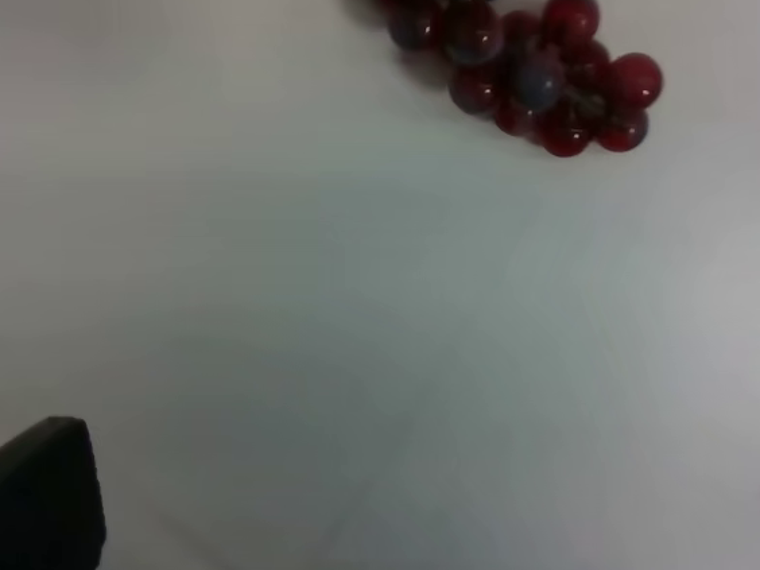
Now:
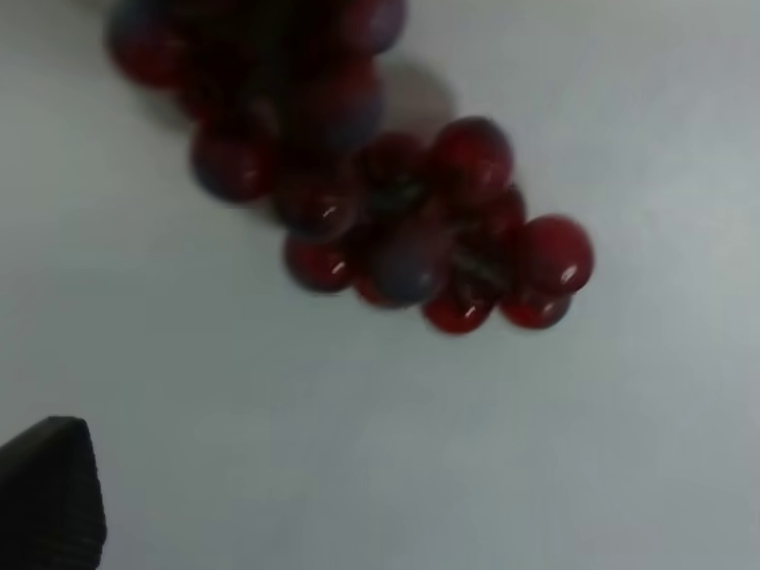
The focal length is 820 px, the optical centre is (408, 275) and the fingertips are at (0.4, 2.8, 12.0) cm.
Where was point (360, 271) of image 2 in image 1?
[502, 93]
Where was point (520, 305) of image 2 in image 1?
[611, 130]
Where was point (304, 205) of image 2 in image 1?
[467, 38]
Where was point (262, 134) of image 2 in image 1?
[434, 5]
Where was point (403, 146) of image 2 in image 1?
[523, 17]
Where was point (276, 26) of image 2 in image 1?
out of view
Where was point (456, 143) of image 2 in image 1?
[559, 5]
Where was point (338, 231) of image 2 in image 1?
[490, 55]
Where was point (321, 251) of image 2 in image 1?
[475, 80]
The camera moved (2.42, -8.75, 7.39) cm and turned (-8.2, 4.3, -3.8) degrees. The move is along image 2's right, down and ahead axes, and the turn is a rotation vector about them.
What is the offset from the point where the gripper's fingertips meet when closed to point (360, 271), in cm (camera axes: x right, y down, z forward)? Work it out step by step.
In image 1: (502, 93)
Lens distortion: small
With the camera's turn undone = (502, 93) rotated by (8.2, -4.3, 3.8) degrees = (459, -28)
Shift in y = -28 − 271 = -299 px
Pixels from centre = -28 − 275 = -303 px
Depth = (focal length × move down − pixels from centre × move ahead) / shift = (820 × (-8.75) − (-303) × 7.39) / (-299) = (-7175 − (-2239.17)) / (-299) = -4935.83 / (-299) = 16.5 cm
Right of the camera = (x − centre x) × depth / focal length = (360 − 408) × 16.5 / 820 = -1.0 cm
Down from the camera = (y − centre y) × depth / focal length = (271 − 275) × 16.5 / 820 = -0.1 cm
Offset = (right, down, depth) − fingertips = (-1.0, -0.1, 16.5) − (0.4, 2.8, 12.0) = (-1.4, -2.9, 4.5) cm
Between the fingers? no
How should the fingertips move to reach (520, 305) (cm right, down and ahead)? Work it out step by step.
In image 1: (611, 130)
Lens distortion: small
With the camera's turn undone = (611, 130) rotated by (8.2, -4.3, 3.8) degrees = (566, 21)
Shift in y = 21 − 305 = -284 px
Pixels from centre = 21 − 275 = -254 px
Depth = (focal length × move down − pixels from centre × move ahead) / shift = (820 × (-8.75) − (-254) × 7.39) / (-284) = (-7175 − (-1877.06)) / (-284) = -5297.94 / (-284) = 18.7 cm
Right of the camera = (x − centre x) × depth / focal length = (520 − 408) × 18.7 / 820 = 2.6 cm
Down from the camera = (y − centre y) × depth / focal length = (305 − 275) × 18.7 / 820 = 0.7 cm
Offset = (right, down, depth) − fingertips = (2.6, 0.7, 18.7) − (0.4, 2.8, 12.0) = (2.2, -2.1, 6.7) cm
Between the fingers? no
